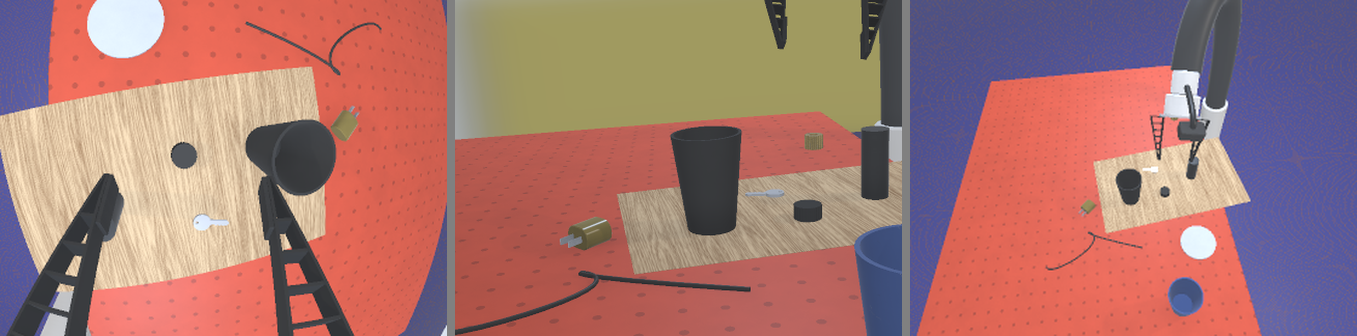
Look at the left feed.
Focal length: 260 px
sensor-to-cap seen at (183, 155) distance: 293 mm
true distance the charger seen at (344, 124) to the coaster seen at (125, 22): 311 mm
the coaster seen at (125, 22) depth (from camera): 255 mm
